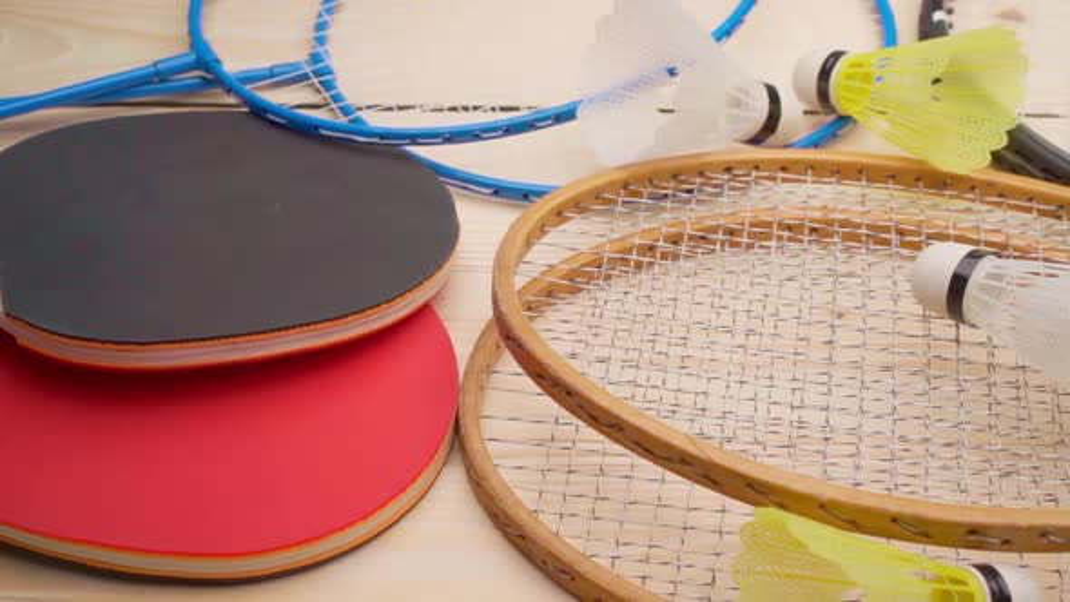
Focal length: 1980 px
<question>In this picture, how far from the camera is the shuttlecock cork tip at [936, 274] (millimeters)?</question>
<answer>roughly 684 mm</answer>
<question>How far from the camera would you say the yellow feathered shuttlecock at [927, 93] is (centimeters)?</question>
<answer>roughly 76.8 cm</answer>
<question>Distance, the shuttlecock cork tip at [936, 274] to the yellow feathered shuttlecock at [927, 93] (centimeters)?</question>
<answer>roughly 11.1 cm</answer>
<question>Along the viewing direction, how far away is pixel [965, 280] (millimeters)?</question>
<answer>roughly 678 mm</answer>
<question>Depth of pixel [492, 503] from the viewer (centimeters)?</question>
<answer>roughly 68.4 cm</answer>
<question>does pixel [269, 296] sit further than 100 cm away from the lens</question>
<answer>no</answer>
